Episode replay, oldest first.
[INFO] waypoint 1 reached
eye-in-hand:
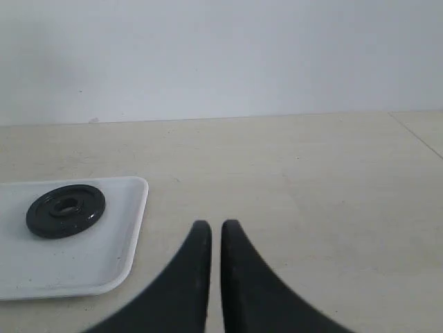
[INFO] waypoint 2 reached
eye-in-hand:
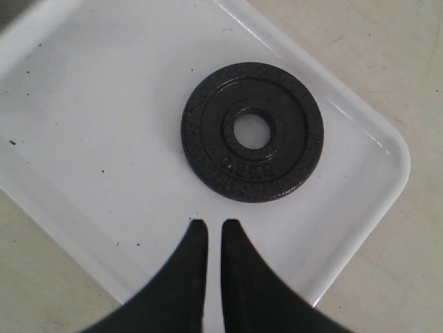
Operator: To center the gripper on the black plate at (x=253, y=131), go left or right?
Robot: right
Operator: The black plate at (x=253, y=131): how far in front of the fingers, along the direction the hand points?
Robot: around 11.7 cm
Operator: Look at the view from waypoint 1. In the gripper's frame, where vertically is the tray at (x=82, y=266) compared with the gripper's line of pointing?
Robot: down by 16.8 cm
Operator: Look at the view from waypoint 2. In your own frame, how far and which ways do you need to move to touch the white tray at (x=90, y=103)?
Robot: left by 8.4 cm / up by 2.2 cm / forward by 12.3 cm
